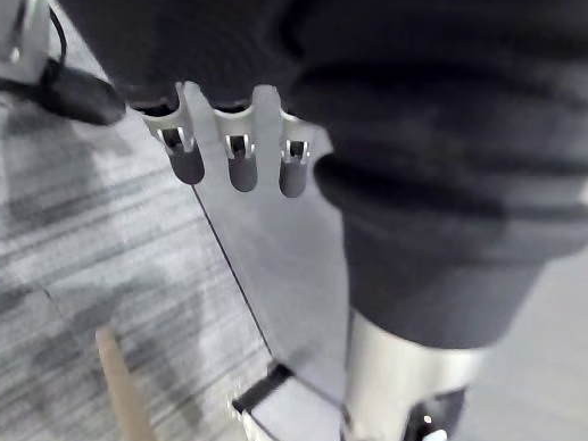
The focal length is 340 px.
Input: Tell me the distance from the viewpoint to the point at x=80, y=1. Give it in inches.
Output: 2.5 in
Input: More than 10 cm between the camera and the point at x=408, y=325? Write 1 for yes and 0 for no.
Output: 0
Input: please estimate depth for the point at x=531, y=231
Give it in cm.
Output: 5.3 cm
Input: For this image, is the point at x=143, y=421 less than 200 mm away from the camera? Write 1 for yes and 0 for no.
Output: 0
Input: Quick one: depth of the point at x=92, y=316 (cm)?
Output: 53.5 cm
